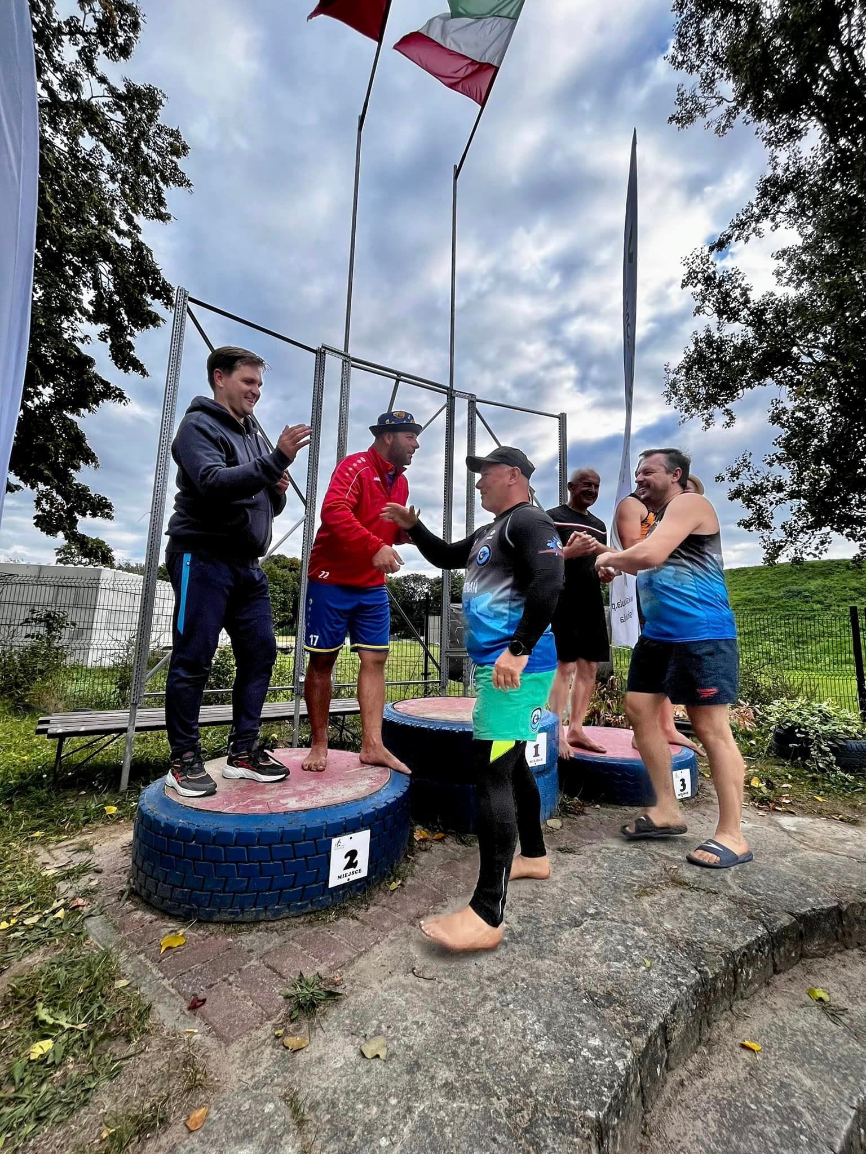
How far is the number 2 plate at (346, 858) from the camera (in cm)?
211.3
